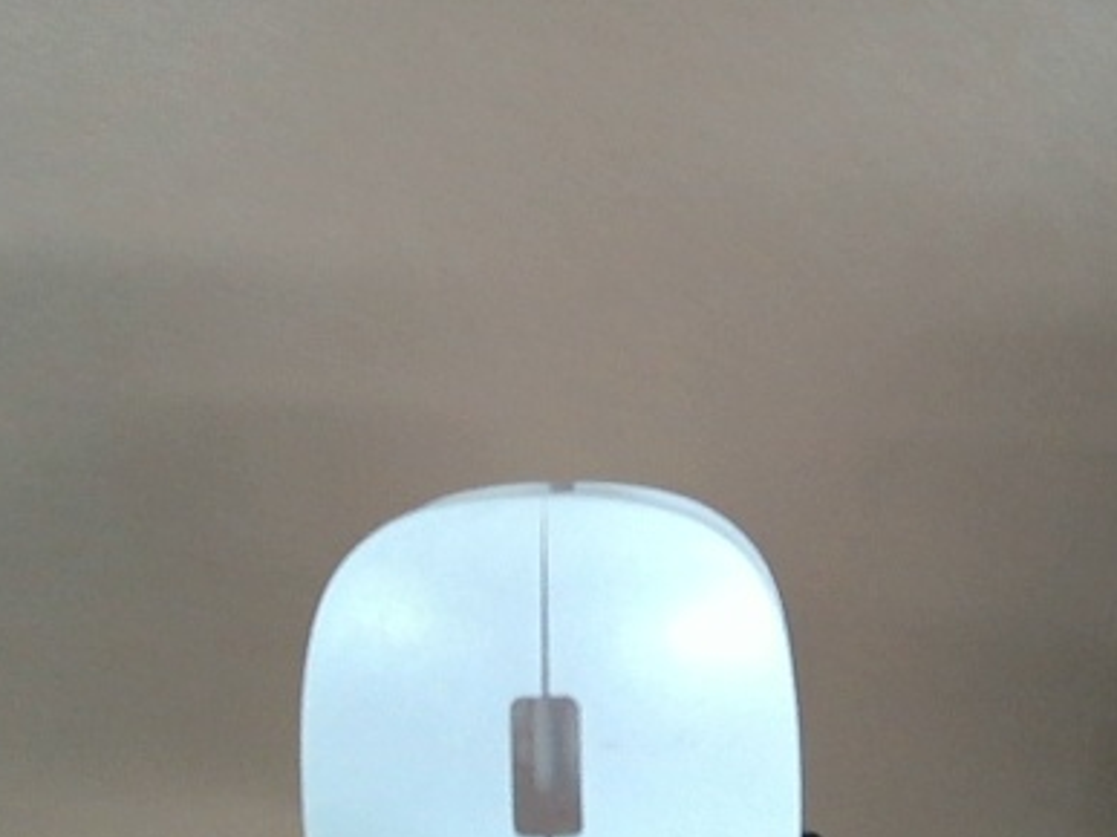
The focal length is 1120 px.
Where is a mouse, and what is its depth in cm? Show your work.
Location: (552, 699)
Opposite edges: (305, 831), (801, 826)
Span in the image = sqrt((801 - 305)**2 + (831 - 826)**2) = 496 px
Physical span ~ 5.6 cm
Depth = focal length * physical span / span in the image = 1120 * 5.6 / 496 = 12.6 cm
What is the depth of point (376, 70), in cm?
28.4
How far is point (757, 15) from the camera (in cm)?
28.0
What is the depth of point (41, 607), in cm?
32.3
